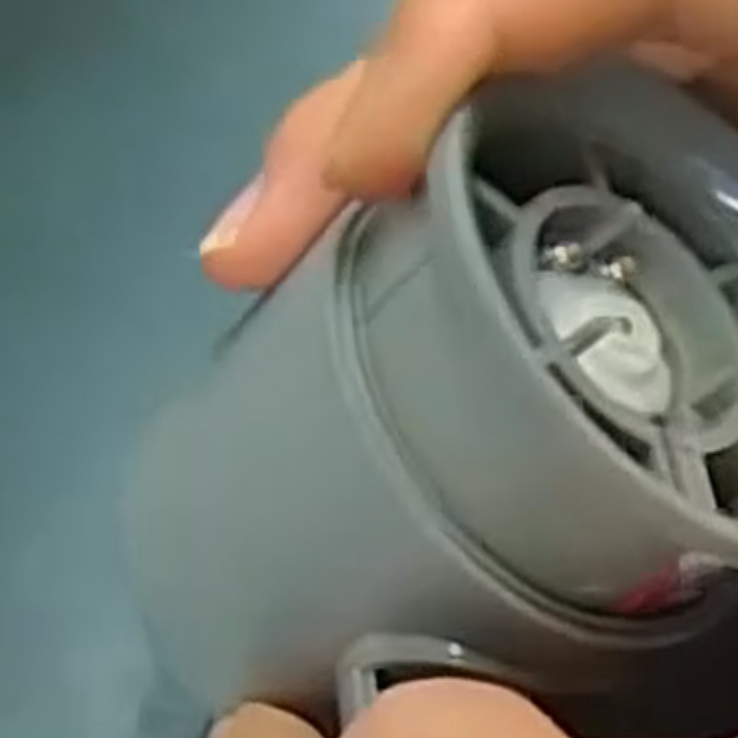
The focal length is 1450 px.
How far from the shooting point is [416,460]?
0.434ft

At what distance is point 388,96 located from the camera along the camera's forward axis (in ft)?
0.430

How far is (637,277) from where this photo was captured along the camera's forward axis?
154 millimetres

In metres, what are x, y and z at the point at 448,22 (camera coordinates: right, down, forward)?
(0.007, -0.031, 0.129)

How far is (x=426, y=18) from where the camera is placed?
12.9cm

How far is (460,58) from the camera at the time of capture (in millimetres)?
130

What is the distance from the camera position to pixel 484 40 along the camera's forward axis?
130 mm

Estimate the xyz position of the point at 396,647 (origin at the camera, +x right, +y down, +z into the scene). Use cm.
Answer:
(0.3, 2.6, 14.3)

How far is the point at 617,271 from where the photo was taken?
154 mm

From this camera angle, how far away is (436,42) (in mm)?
129

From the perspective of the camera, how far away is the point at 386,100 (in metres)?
0.131
